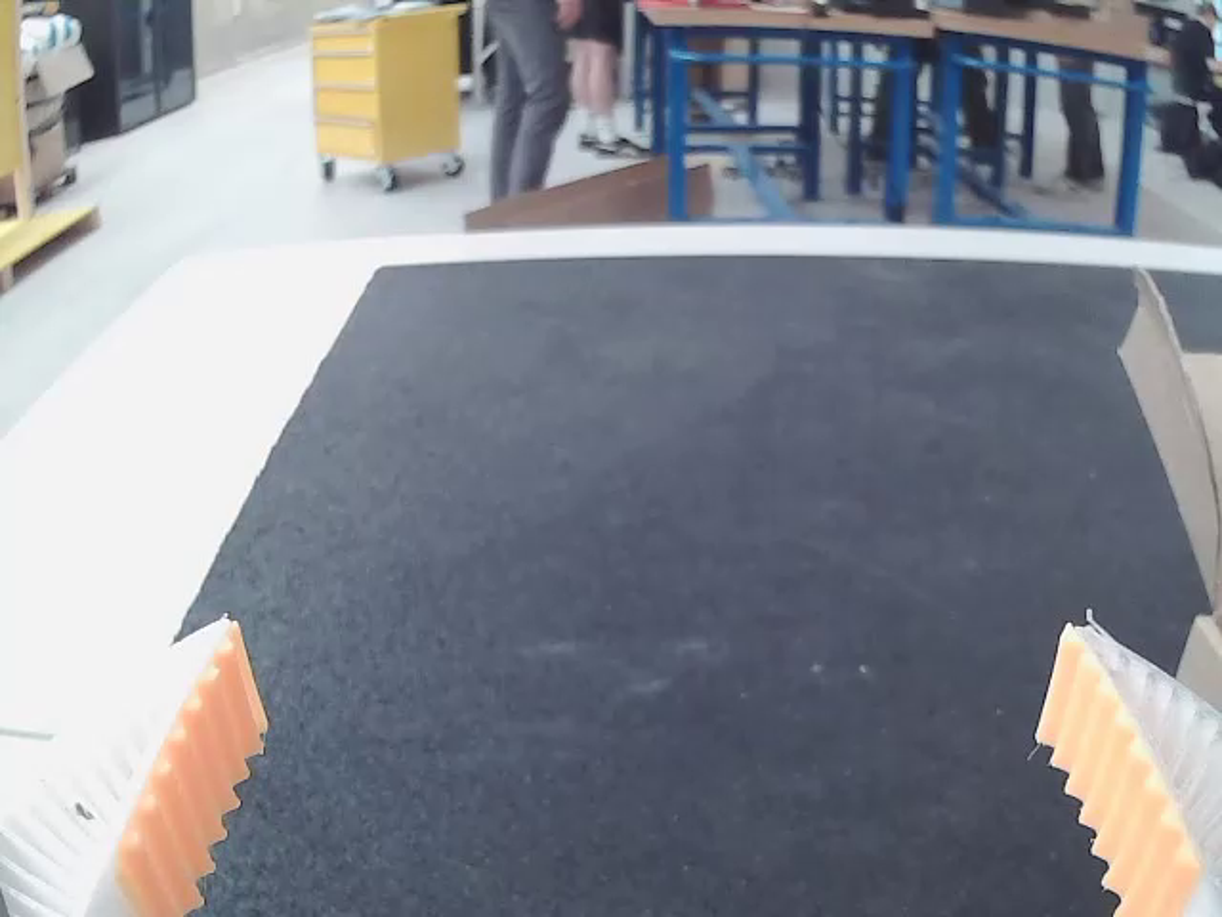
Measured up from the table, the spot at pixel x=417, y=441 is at 0.0 centimeters.
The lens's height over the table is 27.1 centimeters.
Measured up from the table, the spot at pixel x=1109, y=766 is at 19.1 centimeters.
